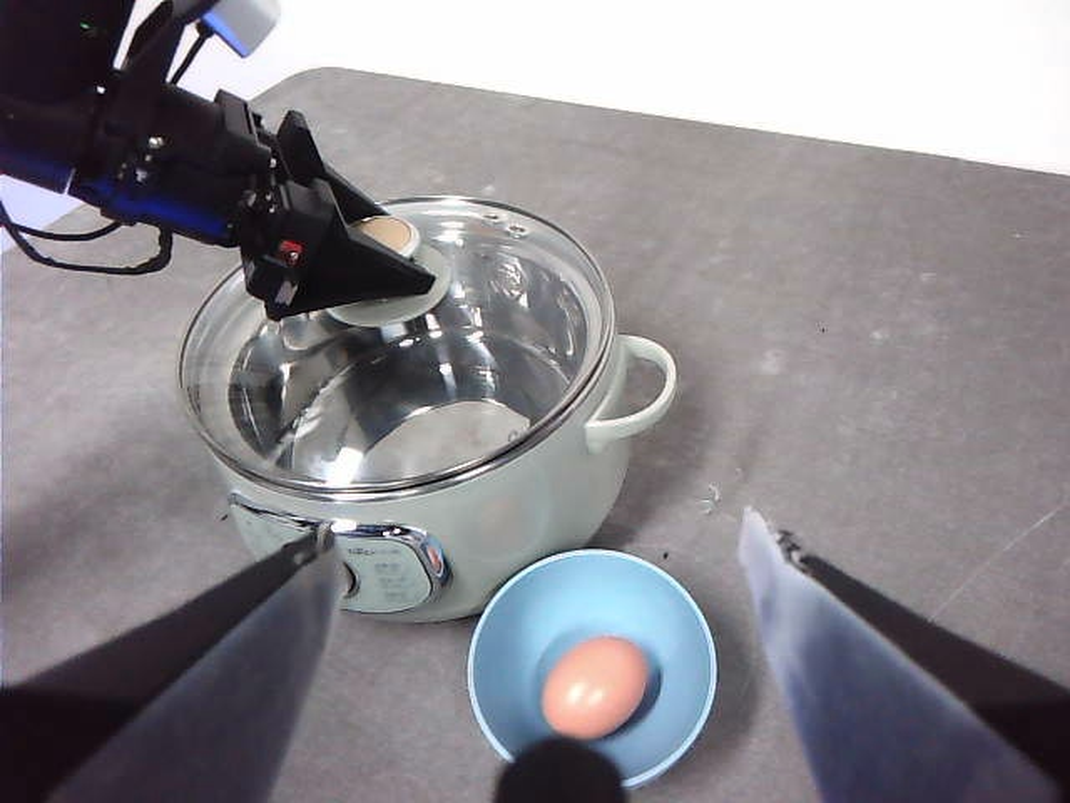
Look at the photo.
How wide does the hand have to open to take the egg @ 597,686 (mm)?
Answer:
59
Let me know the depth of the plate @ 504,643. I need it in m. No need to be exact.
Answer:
0.40
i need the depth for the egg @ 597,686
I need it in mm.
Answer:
374
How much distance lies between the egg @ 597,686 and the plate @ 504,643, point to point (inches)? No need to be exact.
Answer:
2
